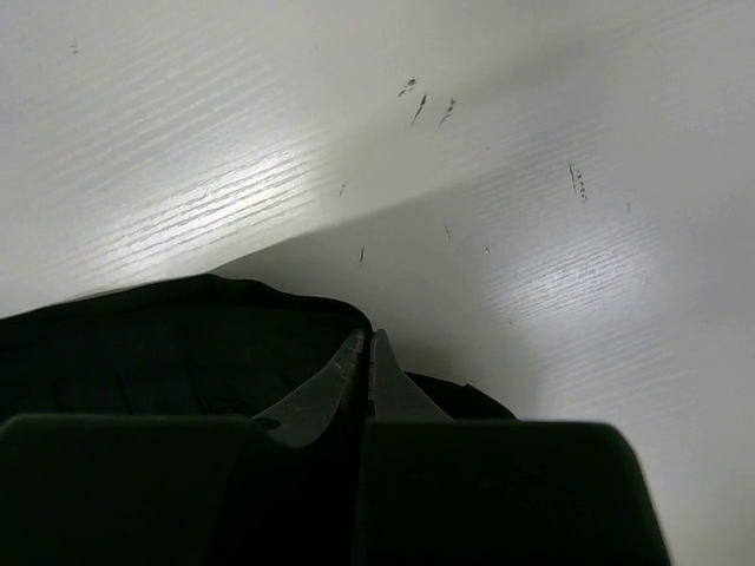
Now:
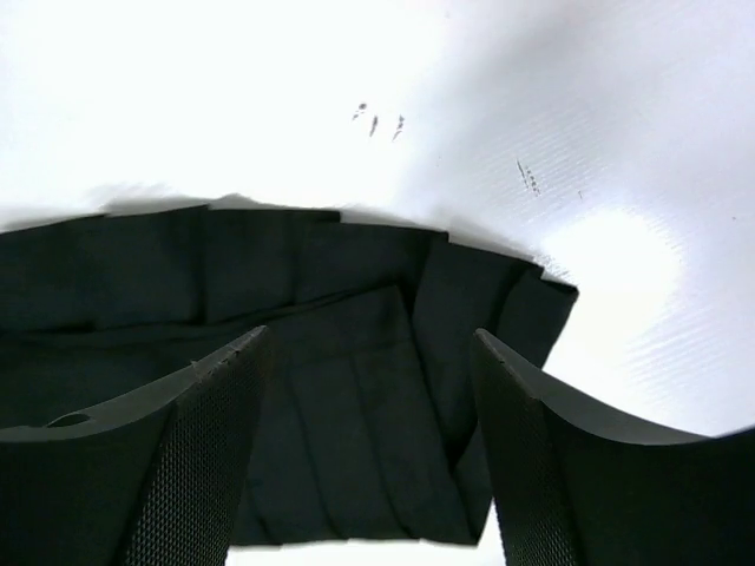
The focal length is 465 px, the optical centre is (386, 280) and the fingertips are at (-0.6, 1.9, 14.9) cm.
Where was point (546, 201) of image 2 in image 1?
[594, 209]
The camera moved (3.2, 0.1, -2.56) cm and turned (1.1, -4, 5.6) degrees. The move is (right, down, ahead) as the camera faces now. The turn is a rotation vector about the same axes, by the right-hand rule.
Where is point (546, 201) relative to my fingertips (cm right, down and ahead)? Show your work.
Match in image 1: (594, 209)
Lens distortion: small
Without the rotation = (594, 209) rotated by (-1.1, 4, -5.6) degrees = (626, 194)
Shift in x = 626 - 546 = 80 px
Pixels from centre = 626 - 386 = 240 px
Depth = (focal length × move right - pixels from centre × move ahead) / shift = (465 × 3.2 - 240 × (-2.56)) / 80 = (1488 - (-614.4)) / 80 = 2102.4 / 80 = 26.3 cm
Right of the camera = (x - centre x) × depth / focal length = (546 - 386) × 26.3 / 465 = 9.0 cm
Down from the camera = (y - centre y) × depth / focal length = (201 - 280) × 26.3 / 465 = -4.5 cm
From the fingertips = (right, down, depth) - fingertips = (9.0, -4.5, 26.3) - (-0.6, 1.9, 14.9) = (9.6, -6.4, 11.4) cm
Between the fingers? no
